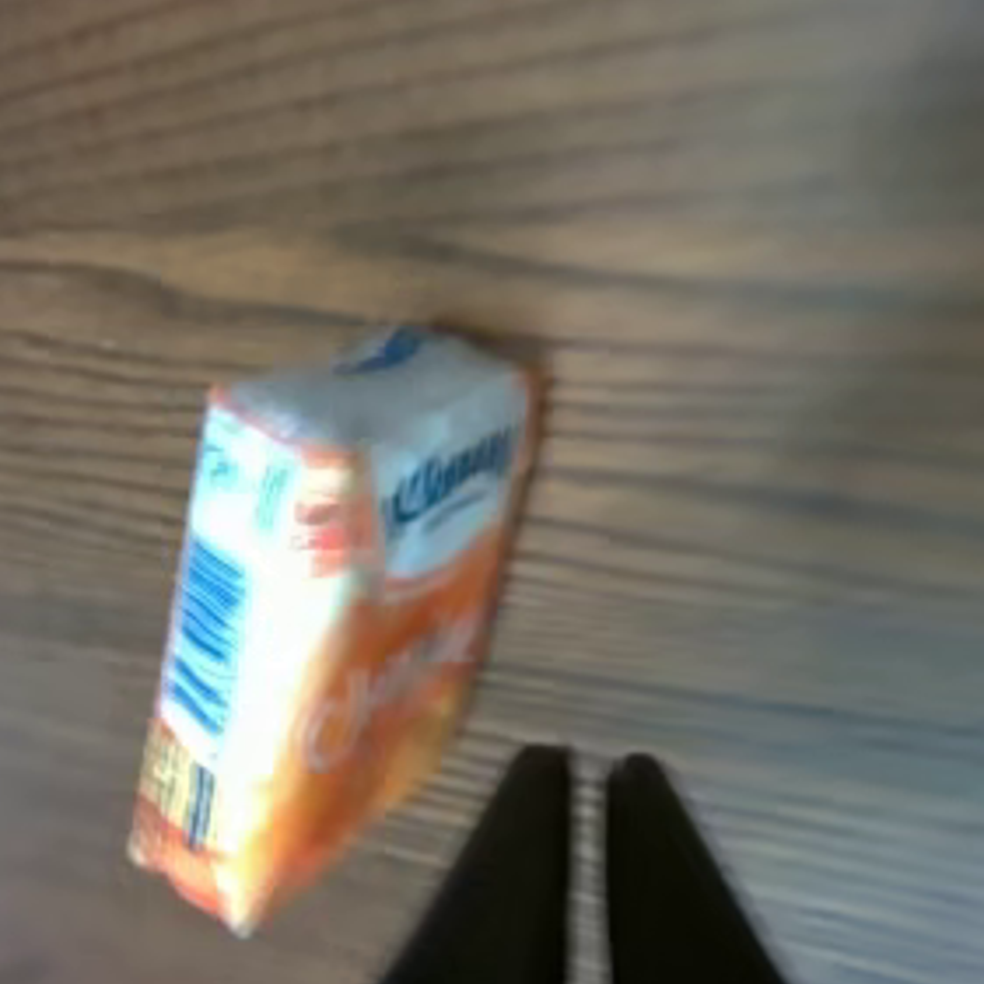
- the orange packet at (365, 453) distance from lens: 0.140 m
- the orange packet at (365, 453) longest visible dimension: 0.087 m
